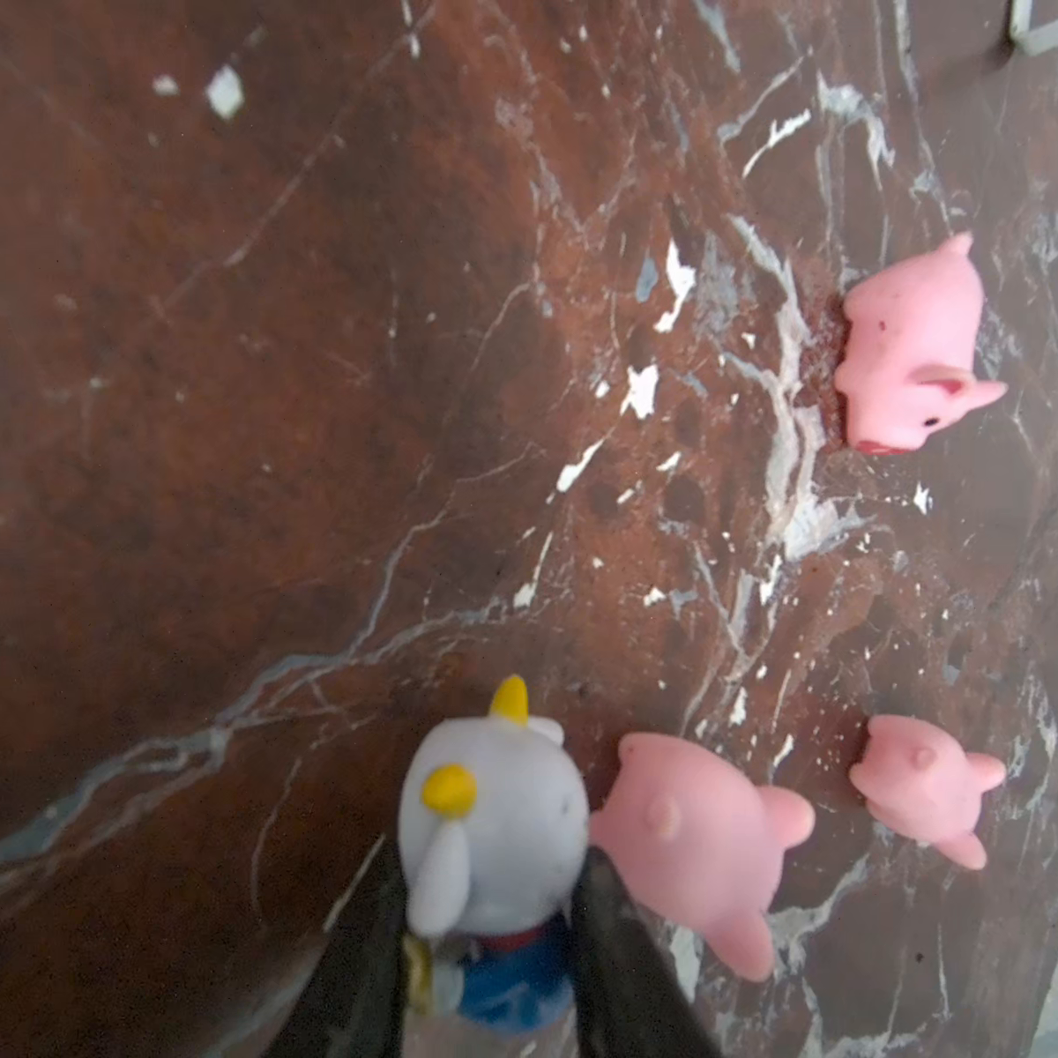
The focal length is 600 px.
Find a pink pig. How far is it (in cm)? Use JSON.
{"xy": [693, 843], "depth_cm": 10.6}
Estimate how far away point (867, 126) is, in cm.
16.0
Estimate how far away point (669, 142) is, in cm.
11.9
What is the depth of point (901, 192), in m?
0.17
